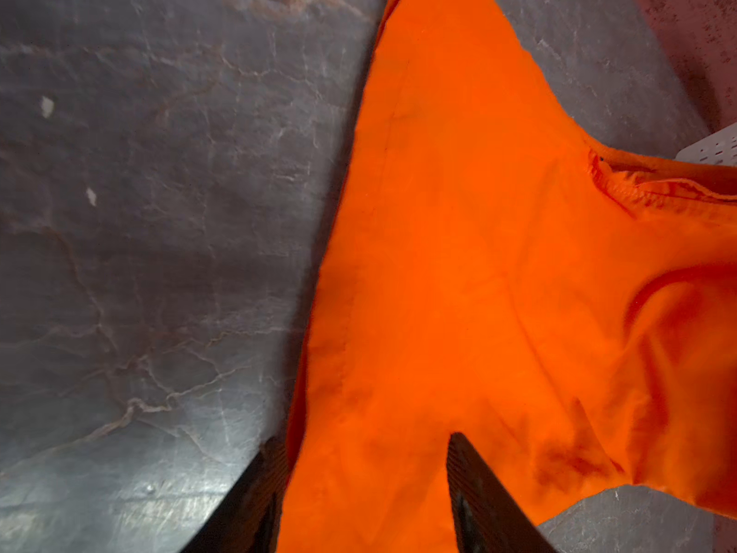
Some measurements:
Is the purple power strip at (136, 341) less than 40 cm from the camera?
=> Not in this picture.
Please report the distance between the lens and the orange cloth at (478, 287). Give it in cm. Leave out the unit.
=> 19.6
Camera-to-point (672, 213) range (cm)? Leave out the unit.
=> 26.9
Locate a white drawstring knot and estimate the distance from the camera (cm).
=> No white drawstring knot in view.
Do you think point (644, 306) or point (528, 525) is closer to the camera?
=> point (528, 525)
